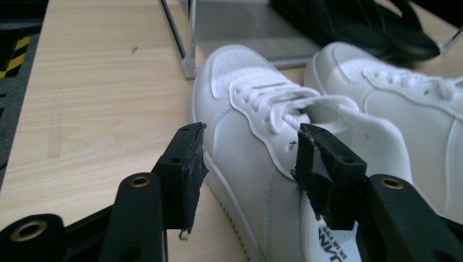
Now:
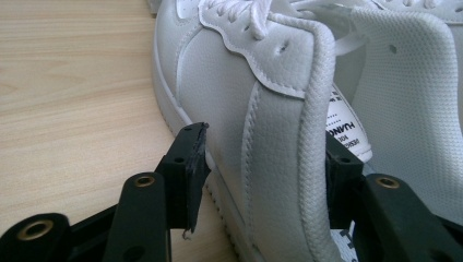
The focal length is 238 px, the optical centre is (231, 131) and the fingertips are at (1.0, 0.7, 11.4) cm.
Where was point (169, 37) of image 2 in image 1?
[206, 110]
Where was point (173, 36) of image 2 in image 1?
[209, 110]
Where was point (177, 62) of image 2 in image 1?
[214, 132]
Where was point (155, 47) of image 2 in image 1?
[193, 114]
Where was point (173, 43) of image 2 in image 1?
[209, 116]
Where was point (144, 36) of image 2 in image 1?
[180, 97]
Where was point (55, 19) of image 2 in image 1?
[113, 84]
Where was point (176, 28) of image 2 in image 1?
[212, 105]
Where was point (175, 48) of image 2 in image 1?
[211, 120]
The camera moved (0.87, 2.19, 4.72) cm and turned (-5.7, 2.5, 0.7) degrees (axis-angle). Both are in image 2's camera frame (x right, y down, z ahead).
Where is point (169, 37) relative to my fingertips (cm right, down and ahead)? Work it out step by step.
Same point in image 1: (206, 110)
Lens distortion: small
Corrected for the turn = (206, 110) rotated by (5.7, -2.5, -0.7) degrees = (195, 86)
Parallax in y = 86 - 37 = 49 px
Pixels from centre = 86 - 131 = -45 px
Depth = (focal length * move down - pixels from centre * move ahead) / parallax = (238 * 2.19 - (-45) * 4.72) / 49 = (521.22 - (-212.4)) / 49 = 733.62 / 49 = 15.0 cm
Right of the camera = (x - centre x) * depth / focal length = (169 - 231) * 15.0 / 238 = -3.9 cm
Down from the camera = (y - centre y) * depth / focal length = (37 - 131) * 15.0 / 238 = -5.9 cm
From the fingertips = (right, down, depth) - fingertips = (-3.9, -5.9, 15.0) - (1.0, 0.7, 11.4) = (-4.9, -6.6, 3.6) cm
Between the fingers? no
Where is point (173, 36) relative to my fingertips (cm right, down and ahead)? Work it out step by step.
Same point in image 1: (209, 110)
Lens distortion: small
Corrected for the turn = (209, 110) rotated by (5.7, -2.5, -0.7) degrees = (198, 86)
Parallax in y = 86 - 36 = 50 px
Pixels from centre = 86 - 131 = -45 px
Depth = (focal length * move down - pixels from centre * move ahead) / parallax = (238 * 2.19 - (-45) * 4.72) / 50 = (521.22 - (-212.4)) / 50 = 733.62 / 50 = 14.7 cm
Right of the camera = (x - centre x) * depth / focal length = (173 - 231) * 14.7 / 238 = -3.6 cm
Down from the camera = (y - centre y) * depth / focal length = (36 - 131) * 14.7 / 238 = -5.9 cm
From the fingertips = (right, down, depth) - fingertips = (-3.6, -5.9, 14.7) - (1.0, 0.7, 11.4) = (-4.6, -6.6, 3.3) cm
Between the fingers? no
